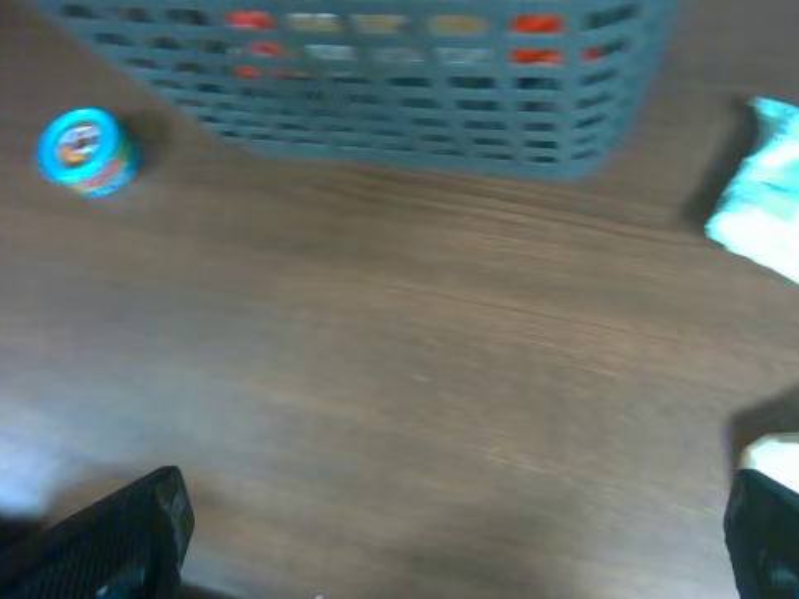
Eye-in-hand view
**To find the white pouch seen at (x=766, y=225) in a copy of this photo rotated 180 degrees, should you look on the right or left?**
Left

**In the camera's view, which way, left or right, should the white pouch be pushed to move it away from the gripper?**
Right

